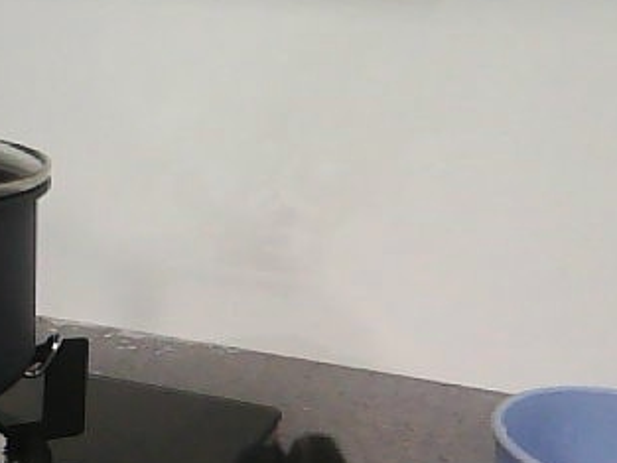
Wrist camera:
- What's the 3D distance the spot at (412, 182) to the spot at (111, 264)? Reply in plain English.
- The distance separating the spot at (412, 182) and the spot at (111, 264) is roughly 21.2cm.
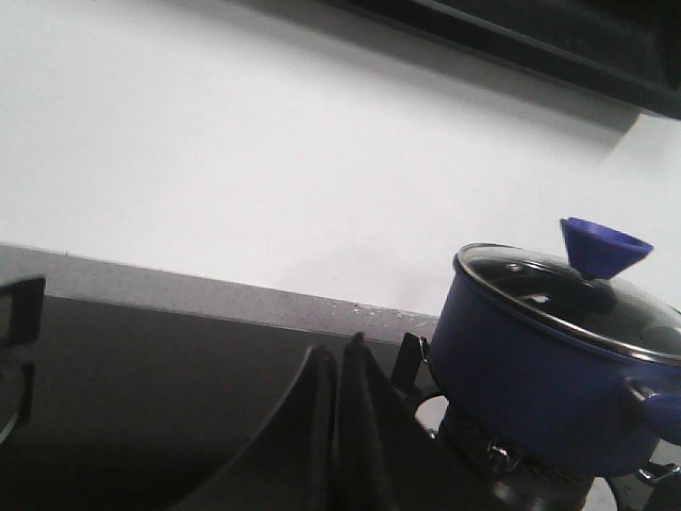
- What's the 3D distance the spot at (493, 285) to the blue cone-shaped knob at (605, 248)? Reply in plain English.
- The distance separating the spot at (493, 285) and the blue cone-shaped knob at (605, 248) is roughly 7.5cm.
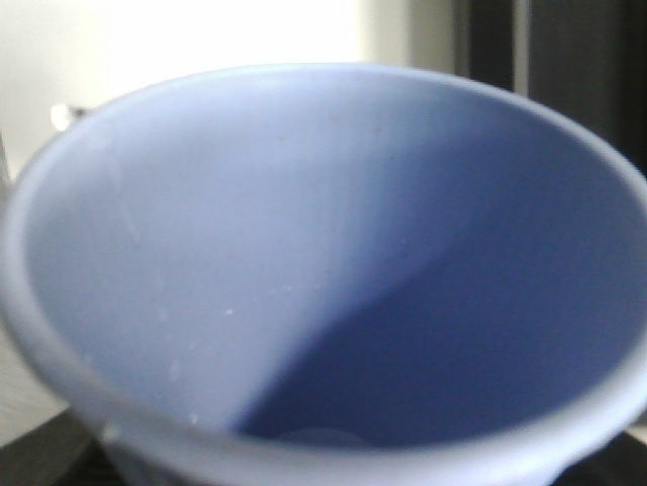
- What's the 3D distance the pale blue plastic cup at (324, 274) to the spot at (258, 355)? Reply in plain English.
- The distance separating the pale blue plastic cup at (324, 274) and the spot at (258, 355) is roughly 2.6cm.
